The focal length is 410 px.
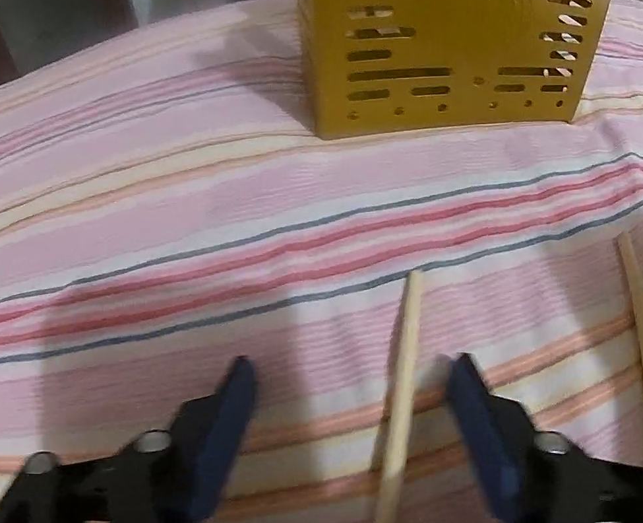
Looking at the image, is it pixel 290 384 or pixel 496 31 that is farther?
pixel 496 31

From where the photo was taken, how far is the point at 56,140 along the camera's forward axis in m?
0.206

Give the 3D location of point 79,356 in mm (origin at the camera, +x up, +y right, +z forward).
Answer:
(-35, -90, 129)

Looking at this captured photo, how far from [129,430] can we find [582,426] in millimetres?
147

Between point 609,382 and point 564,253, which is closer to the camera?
point 609,382

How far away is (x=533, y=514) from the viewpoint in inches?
2.26

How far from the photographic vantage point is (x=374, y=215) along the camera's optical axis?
0.514 feet

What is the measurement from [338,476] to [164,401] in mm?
60

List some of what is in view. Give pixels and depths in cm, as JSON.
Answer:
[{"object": "pink striped tablecloth", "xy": [152, 238], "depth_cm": 15.7}, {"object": "wooden chopstick", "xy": [397, 409], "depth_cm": 11.5}, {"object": "perforated yellow utensil holder", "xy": [450, 20], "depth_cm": 14.6}]

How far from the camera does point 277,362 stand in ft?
0.416

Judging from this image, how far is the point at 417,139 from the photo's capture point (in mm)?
183

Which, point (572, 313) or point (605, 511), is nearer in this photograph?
point (605, 511)

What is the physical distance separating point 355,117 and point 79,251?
0.140 m

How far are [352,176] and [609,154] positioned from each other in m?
0.139

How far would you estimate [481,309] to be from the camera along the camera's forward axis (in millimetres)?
131

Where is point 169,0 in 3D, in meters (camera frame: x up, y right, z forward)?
(0.914, -0.554, 1.158)

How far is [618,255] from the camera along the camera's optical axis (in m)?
0.137

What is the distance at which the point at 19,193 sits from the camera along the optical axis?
0.594 ft
